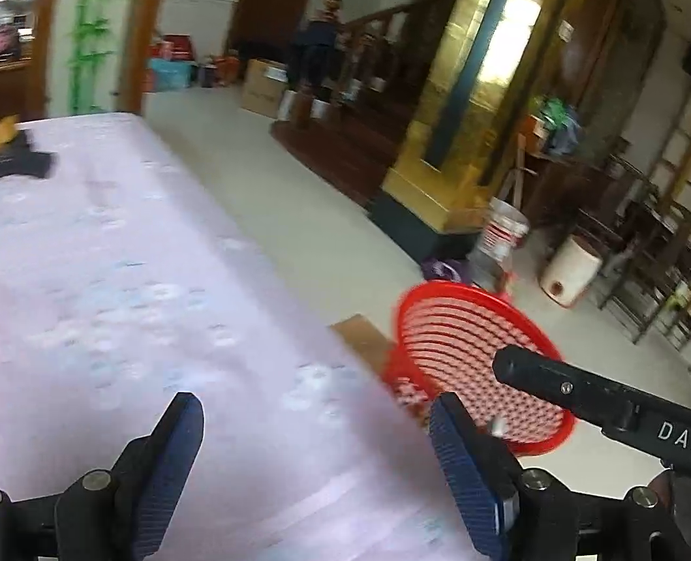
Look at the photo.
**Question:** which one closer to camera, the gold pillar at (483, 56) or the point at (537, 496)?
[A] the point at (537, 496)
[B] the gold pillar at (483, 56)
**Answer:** A

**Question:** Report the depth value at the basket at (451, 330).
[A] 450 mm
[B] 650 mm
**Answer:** A

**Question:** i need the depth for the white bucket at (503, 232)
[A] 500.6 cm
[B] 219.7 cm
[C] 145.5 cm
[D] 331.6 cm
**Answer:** B

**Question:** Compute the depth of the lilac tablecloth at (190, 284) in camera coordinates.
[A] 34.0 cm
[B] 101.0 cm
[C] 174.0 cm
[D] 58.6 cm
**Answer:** A

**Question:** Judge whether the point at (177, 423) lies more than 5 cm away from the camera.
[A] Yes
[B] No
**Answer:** A

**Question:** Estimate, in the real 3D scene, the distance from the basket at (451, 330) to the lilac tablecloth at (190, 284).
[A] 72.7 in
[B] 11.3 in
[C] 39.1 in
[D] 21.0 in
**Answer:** B

